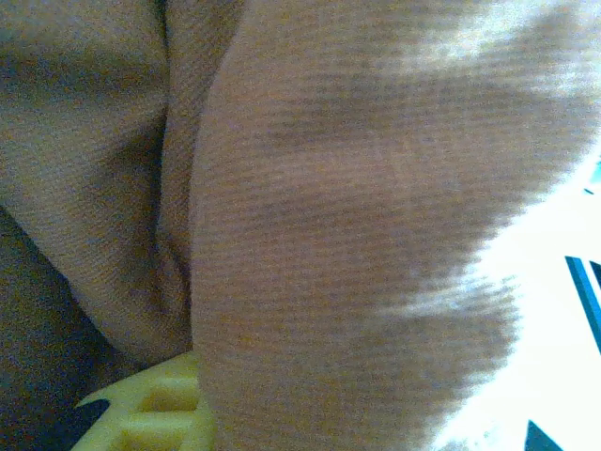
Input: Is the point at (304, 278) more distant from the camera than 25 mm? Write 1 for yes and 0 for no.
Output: 1
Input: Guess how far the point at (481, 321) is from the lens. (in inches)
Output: around 2.0 in
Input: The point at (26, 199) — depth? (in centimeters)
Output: around 7.7 cm
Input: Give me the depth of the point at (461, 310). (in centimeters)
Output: around 5.0 cm
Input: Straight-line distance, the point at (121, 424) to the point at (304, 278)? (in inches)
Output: around 1.5 in
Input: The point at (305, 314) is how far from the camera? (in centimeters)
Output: around 5.2 cm
